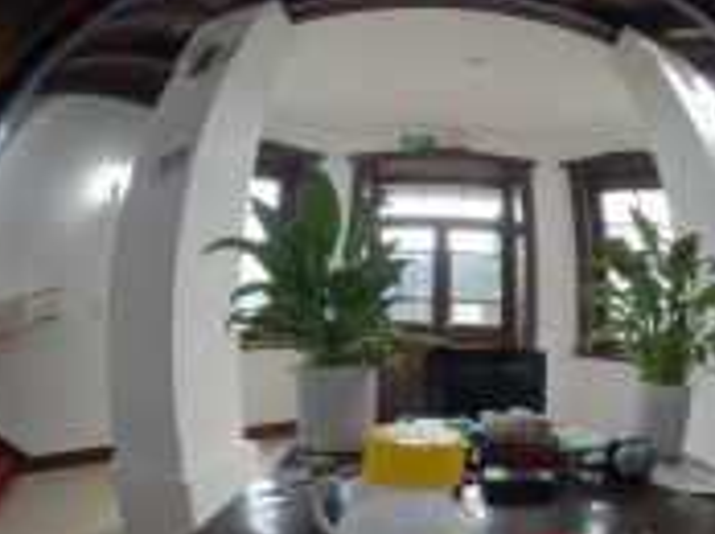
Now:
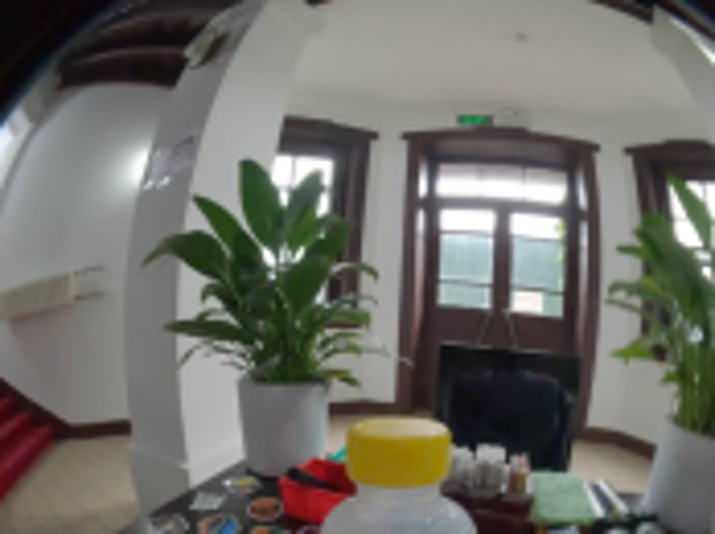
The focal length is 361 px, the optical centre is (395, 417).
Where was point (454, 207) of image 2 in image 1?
[395, 226]
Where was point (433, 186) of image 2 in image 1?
[375, 207]
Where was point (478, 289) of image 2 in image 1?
[420, 304]
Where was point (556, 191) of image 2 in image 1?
[493, 206]
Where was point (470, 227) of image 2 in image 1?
[410, 246]
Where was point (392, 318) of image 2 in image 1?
hidden
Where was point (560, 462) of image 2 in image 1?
hidden
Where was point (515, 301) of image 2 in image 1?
[455, 314]
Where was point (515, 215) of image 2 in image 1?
[454, 232]
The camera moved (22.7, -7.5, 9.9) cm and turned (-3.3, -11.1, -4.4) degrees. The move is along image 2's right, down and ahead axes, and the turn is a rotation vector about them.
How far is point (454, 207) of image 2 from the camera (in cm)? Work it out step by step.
In image 1: (395, 226)
Lens distortion: too large to triangulate
Estimated depth: about 324.8 cm
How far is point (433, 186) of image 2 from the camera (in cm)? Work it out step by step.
In image 1: (375, 207)
Lens distortion: too large to triangulate
Estimated depth: about 319.7 cm
